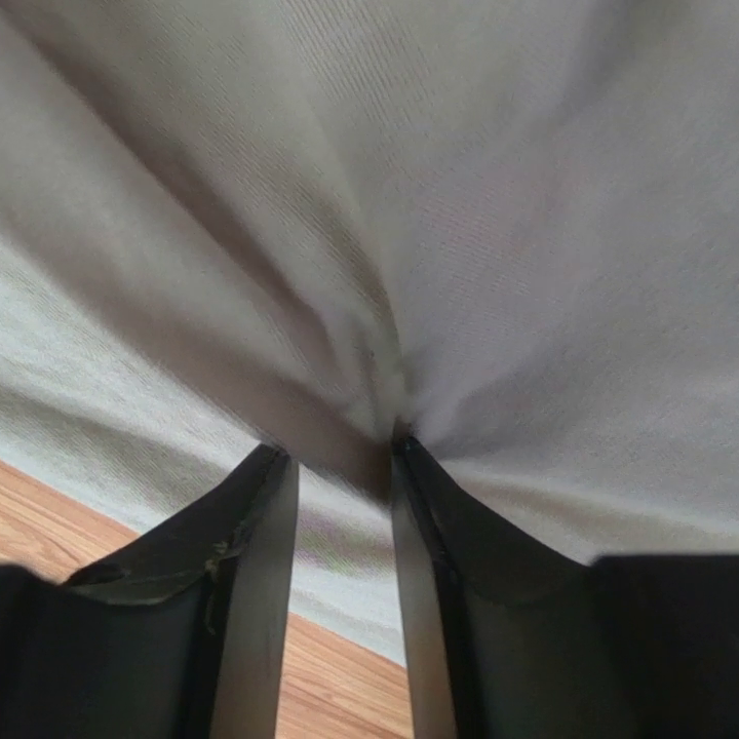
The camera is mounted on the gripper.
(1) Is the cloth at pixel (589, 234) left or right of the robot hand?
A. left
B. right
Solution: B. right
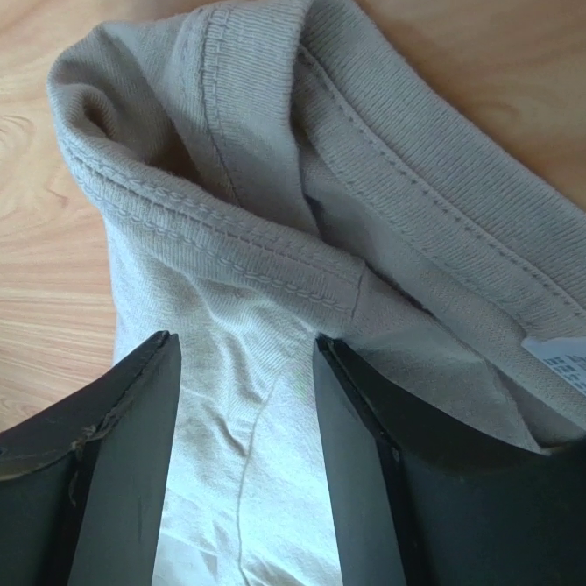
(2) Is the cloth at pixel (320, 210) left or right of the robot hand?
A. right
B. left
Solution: A. right
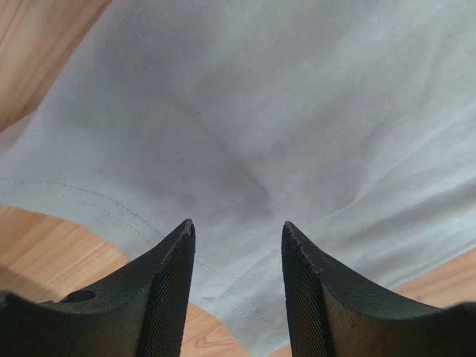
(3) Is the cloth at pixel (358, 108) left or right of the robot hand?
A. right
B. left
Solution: A. right
